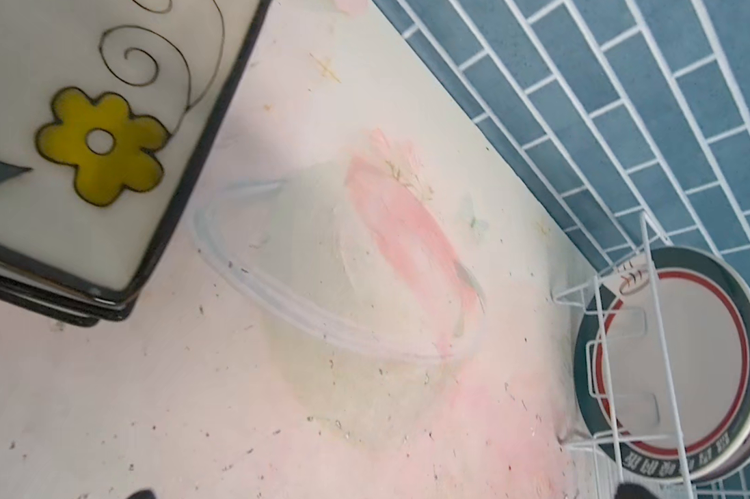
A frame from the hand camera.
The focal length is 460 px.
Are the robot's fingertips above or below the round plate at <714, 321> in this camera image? below
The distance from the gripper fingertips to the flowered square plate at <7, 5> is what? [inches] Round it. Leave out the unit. 9
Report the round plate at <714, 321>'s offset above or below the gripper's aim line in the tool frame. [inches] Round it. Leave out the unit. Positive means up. -6
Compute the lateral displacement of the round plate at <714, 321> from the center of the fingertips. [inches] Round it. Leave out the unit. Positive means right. 11
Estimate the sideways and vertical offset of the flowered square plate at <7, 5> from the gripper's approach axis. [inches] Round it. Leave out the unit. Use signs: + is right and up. (-6, 3)
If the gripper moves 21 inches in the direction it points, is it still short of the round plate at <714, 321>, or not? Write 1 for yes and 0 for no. 0
